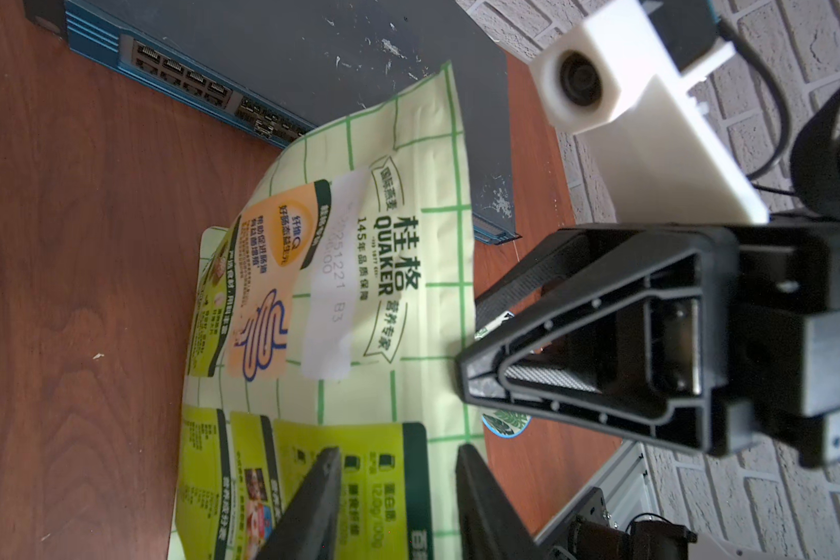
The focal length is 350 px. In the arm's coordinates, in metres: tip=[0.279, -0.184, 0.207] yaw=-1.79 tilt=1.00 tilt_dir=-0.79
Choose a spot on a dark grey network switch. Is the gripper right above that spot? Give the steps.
Dark grey network switch: at (289, 50)
Where the gripper would land: (369, 449)
Error right in the image: about 0.001 m
Error up in the image: about 0.256 m
Image right, in the arm's axes = (cos(yaw), sin(yaw)) = (cos(-1.79), sin(-1.79)) = (-0.217, -0.976)
Image up, in the arm's axes = (-sin(yaw), cos(yaw)) = (0.976, -0.217)
Move = error right * image right + error up * image up = 0.001 * (-0.217, -0.976) + 0.256 * (0.976, -0.217) = (0.250, -0.057) m
Target = tip + move = (0.279, -0.184) + (0.250, -0.057) = (0.529, -0.241) m
Distance to move = sqrt(0.250^2 + (-0.057)^2) = 0.256 m
Lined up (within 0.02 m)? 0.256 >= 0.02, so no
